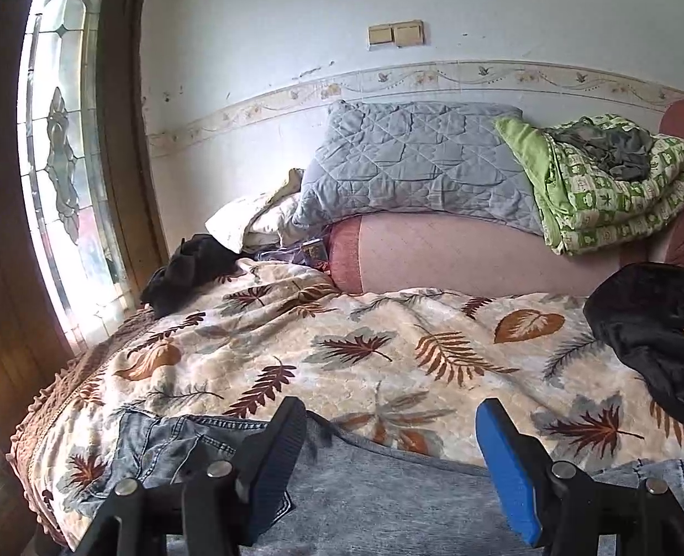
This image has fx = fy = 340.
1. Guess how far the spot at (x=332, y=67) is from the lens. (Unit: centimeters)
about 96.1 centimeters
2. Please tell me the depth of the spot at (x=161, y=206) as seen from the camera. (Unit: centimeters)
about 132.6 centimeters
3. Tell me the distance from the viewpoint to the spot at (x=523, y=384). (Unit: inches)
about 16.2 inches
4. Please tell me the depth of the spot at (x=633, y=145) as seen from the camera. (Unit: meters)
about 0.503 meters
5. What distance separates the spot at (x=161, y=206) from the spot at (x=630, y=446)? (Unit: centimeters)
about 164.9 centimeters
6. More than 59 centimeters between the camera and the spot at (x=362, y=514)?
no
